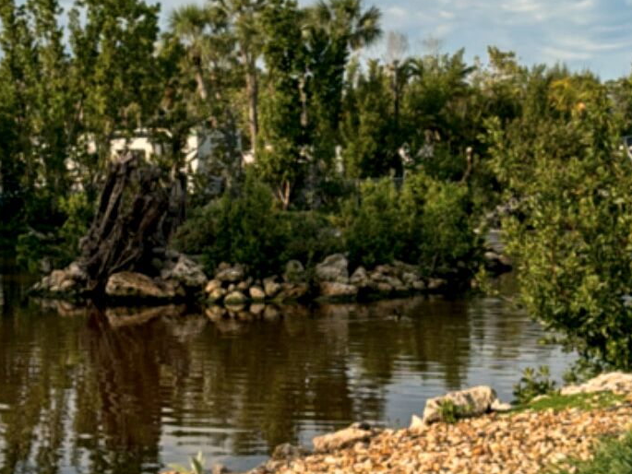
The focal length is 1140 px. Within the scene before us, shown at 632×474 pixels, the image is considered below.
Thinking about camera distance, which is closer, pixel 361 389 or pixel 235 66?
pixel 361 389

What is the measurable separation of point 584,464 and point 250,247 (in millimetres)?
19476

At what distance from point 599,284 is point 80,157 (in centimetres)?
3439

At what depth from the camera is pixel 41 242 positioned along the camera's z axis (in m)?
34.9

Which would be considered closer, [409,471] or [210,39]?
[409,471]

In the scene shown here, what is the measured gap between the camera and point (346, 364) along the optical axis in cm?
1730

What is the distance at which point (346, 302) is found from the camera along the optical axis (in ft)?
84.1

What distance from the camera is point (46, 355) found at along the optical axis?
17.9 metres

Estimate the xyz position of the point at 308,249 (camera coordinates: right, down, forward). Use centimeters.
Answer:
(-19, 31, 2823)

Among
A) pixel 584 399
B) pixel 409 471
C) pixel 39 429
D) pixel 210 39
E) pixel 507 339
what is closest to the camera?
pixel 409 471

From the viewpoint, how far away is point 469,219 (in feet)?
99.3

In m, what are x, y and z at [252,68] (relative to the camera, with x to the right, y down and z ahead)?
(-3.09, -8.18, 55.22)

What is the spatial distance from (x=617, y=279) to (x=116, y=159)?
17255mm

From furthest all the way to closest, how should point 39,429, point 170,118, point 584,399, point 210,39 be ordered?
point 210,39 > point 170,118 > point 39,429 > point 584,399

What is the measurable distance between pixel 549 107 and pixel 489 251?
3045 centimetres

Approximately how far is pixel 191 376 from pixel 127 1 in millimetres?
29595

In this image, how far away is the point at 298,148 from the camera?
4226 cm

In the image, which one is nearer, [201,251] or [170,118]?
[201,251]

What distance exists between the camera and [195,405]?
46.8 feet

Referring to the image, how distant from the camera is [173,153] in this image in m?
45.6

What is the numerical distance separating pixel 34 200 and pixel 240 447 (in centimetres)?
3272

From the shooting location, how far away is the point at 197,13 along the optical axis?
181 feet

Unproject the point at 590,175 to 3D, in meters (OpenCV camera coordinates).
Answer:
(2.90, -0.65, 12.40)
